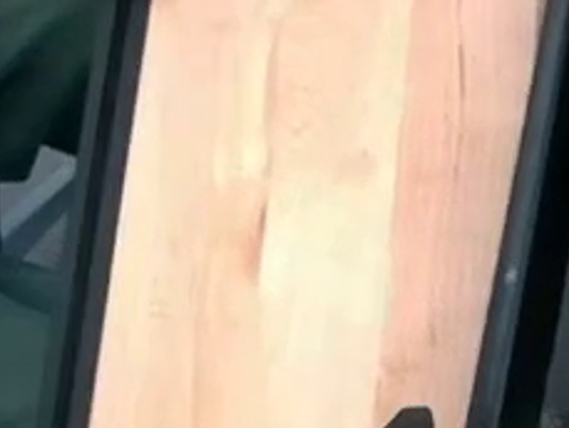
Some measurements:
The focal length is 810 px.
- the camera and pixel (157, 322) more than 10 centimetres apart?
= yes
